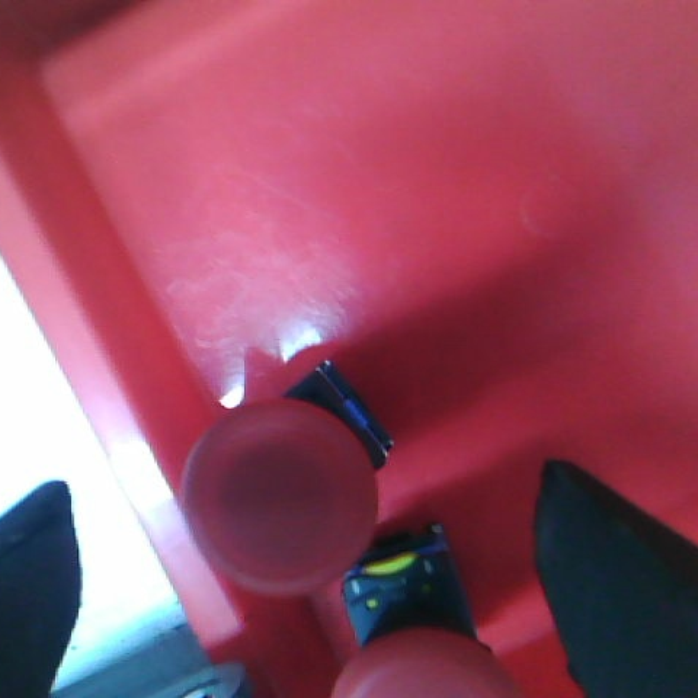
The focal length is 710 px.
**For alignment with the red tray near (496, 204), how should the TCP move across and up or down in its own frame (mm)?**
51 mm right, 34 mm up

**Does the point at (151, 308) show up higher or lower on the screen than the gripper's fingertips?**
higher

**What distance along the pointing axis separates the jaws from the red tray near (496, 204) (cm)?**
10.2 cm

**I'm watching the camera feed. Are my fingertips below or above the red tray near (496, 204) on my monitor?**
below

